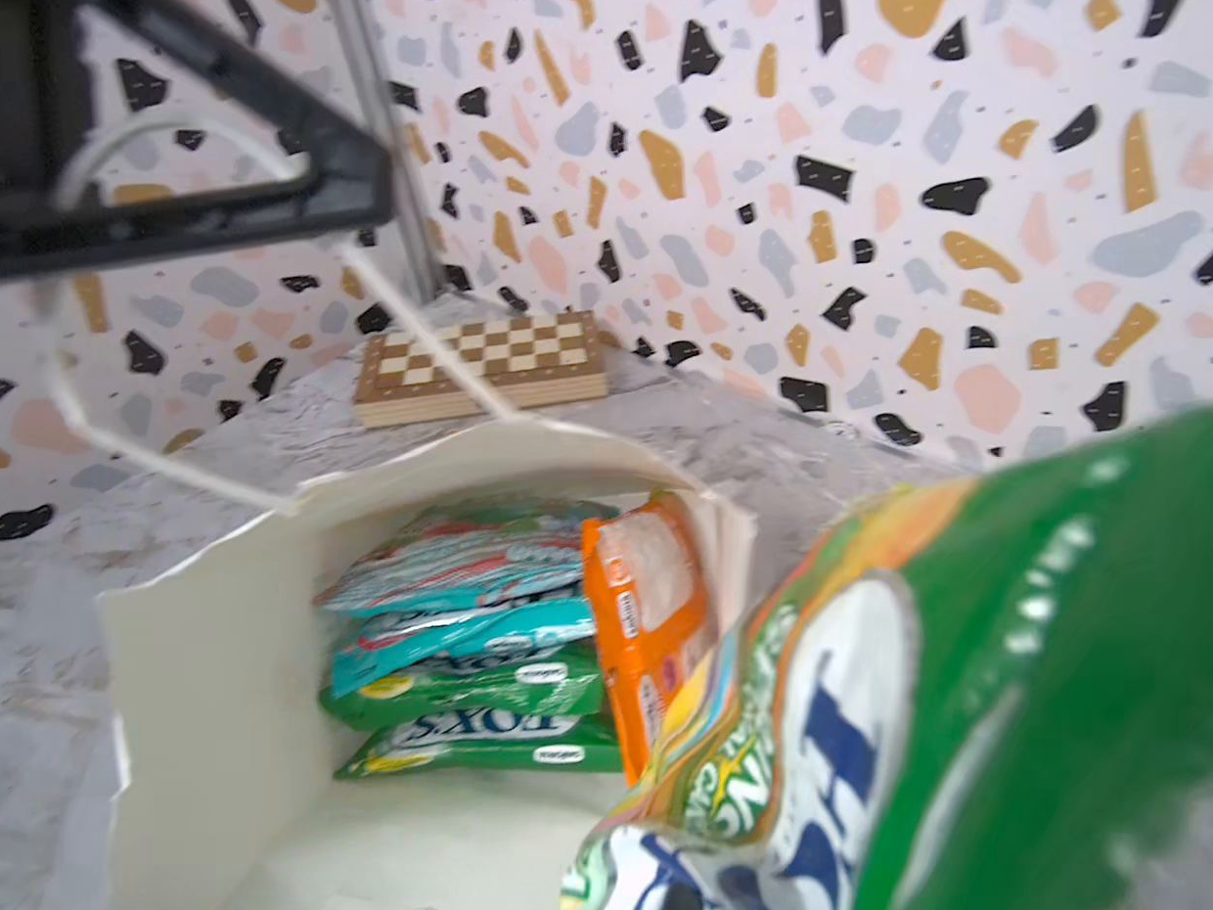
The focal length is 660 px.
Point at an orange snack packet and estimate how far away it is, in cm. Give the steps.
Location: (649, 594)
Opposite edges: (598, 647), (714, 624)
Apparent size = √((714 − 598)² + (647 − 624)²) = 118 px
Real size ≈ 5.2 cm
Distance = focal length × real size ÷ apparent size = 660 × 5.2 ÷ 118 = 29.1 cm
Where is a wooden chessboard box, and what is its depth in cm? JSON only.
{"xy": [537, 357], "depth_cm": 67.0}
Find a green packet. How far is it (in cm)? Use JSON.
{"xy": [551, 679], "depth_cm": 30.9}
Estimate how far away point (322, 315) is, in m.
0.773
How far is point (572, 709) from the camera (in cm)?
31.2
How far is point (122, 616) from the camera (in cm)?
21.1
